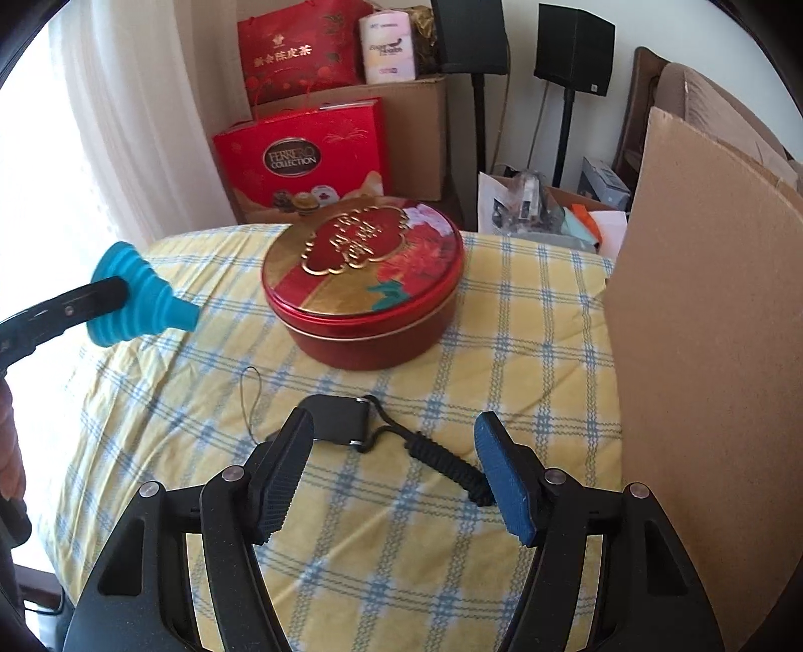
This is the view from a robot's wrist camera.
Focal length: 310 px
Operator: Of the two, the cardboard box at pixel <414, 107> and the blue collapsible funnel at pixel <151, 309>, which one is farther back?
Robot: The cardboard box.
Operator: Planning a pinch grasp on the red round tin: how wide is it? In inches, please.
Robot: 3.8 inches.
